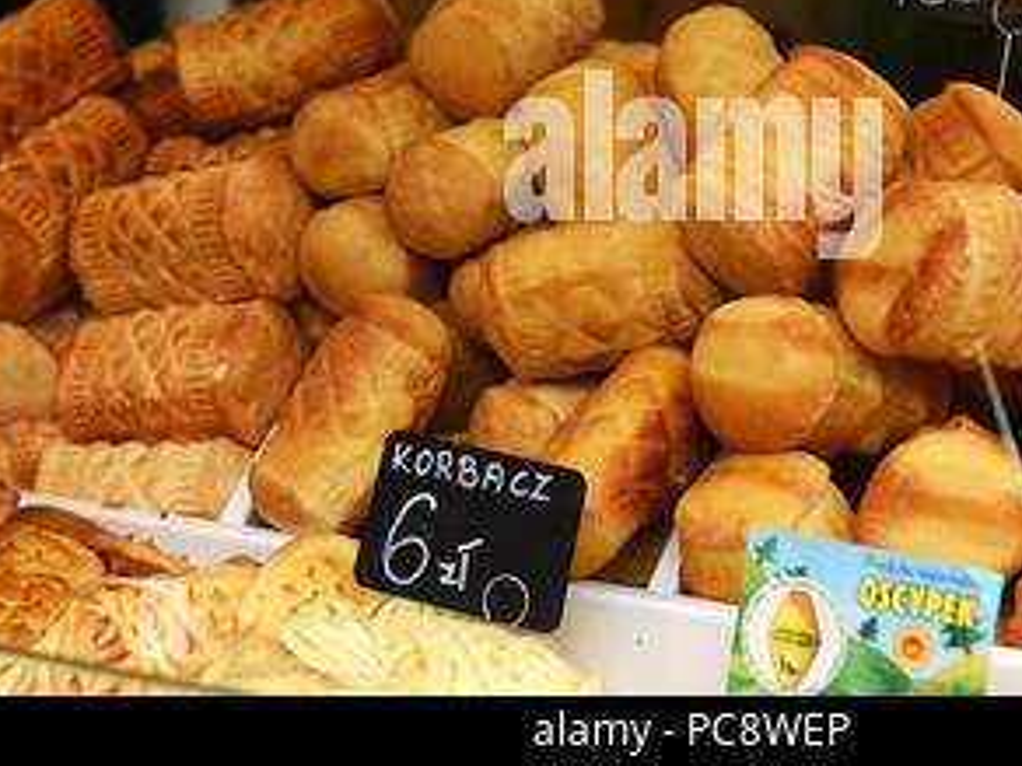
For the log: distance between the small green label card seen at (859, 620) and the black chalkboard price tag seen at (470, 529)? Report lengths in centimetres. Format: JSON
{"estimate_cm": 16.7}
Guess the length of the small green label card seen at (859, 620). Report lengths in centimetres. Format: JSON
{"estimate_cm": 9.1}
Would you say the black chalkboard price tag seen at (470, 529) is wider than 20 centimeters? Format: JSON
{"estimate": false}
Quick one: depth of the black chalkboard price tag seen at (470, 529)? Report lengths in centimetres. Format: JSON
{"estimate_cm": 111.9}
